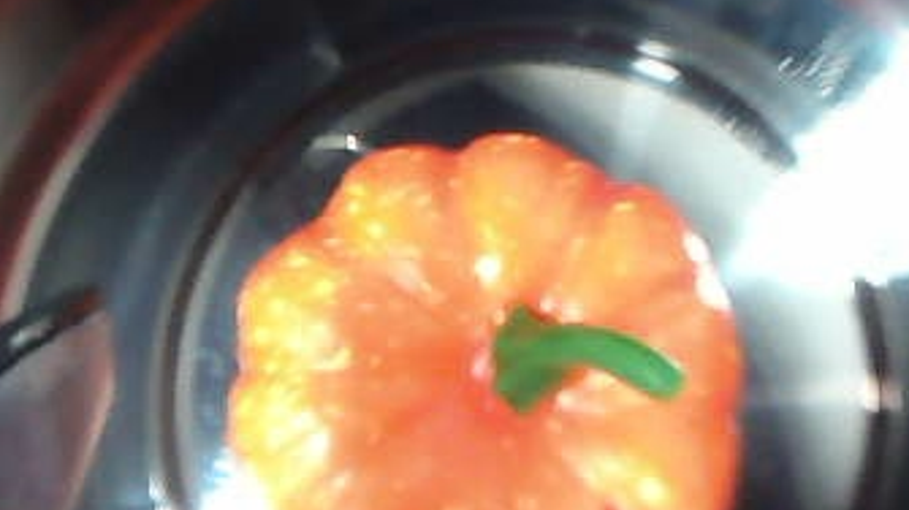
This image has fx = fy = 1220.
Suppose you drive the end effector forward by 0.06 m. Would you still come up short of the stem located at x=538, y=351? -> No
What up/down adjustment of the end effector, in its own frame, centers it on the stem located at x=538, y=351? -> 0.021 m down
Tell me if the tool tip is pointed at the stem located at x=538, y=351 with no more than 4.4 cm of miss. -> Yes
